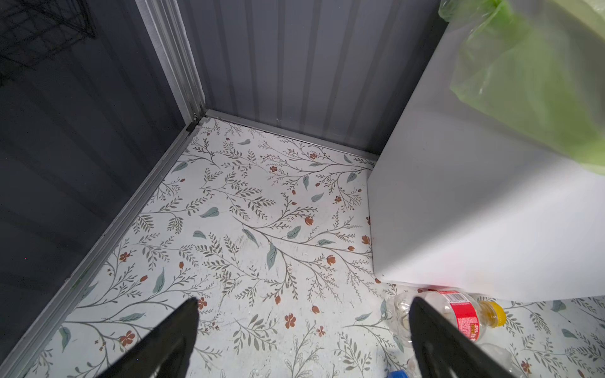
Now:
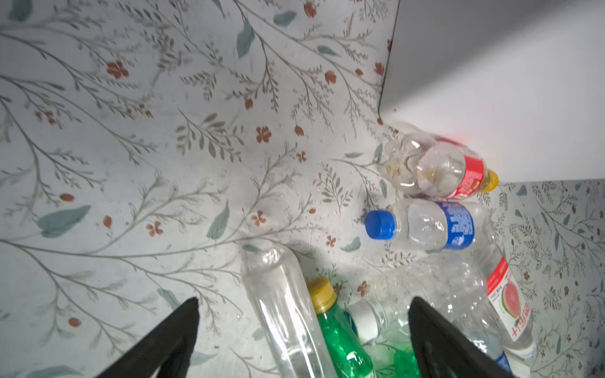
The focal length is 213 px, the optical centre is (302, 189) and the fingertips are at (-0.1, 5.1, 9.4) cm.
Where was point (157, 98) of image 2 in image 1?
[222, 315]
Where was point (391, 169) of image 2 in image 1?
[399, 322]
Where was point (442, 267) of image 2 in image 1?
out of view
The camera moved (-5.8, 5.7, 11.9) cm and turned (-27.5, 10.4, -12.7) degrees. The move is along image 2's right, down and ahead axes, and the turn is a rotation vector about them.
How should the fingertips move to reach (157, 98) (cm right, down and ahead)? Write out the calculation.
Same point in image 1: (222, 315)
Lens distortion: small, but non-square pixels can throw off triangulation
Depth ≈ 18.6 cm
Right of the camera ≈ -12.7 cm
Down from the camera ≈ -7.4 cm
Offset = (right, down, depth) − fingertips = (-12.7, -7.4, 18.6) − (-0.1, 5.1, 9.4) = (-12.6, -12.5, 9.2) cm
Is that point where the fingertips would close? no
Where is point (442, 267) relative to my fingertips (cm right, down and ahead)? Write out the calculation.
Same point in image 1: out of view, so can't triangulate
Depth ≈ 22.9 cm
Right of the camera ≈ 15.1 cm
Down from the camera ≈ 7.9 cm
Offset = (right, down, depth) − fingertips = (15.1, 7.9, 22.9) − (-0.1, 5.1, 9.4) = (15.2, 2.8, 13.5) cm
Is that point where the fingertips would close? no
